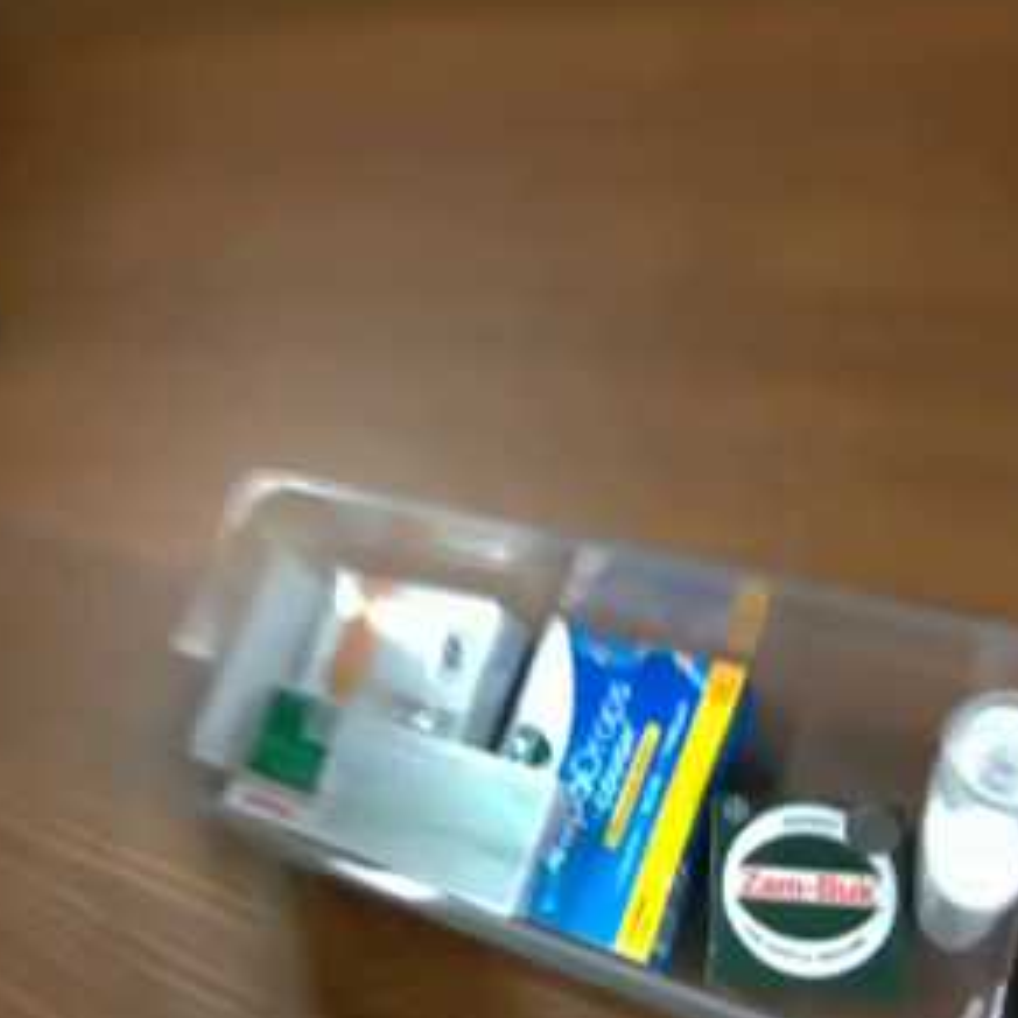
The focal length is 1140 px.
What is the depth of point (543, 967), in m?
0.425
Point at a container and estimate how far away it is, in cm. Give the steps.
Location: (872, 662)
Endpoints: (567, 975), (715, 563)
Size in the image = √((715 − 567)² + (975 − 563)²) = 438 px
Actual size ≈ 16.2 cm
Distance from the camera = focal length × actual size / size in the image = 1140 × 16.2 / 438 = 42.2 cm
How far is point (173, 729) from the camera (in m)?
0.531
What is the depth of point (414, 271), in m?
0.612
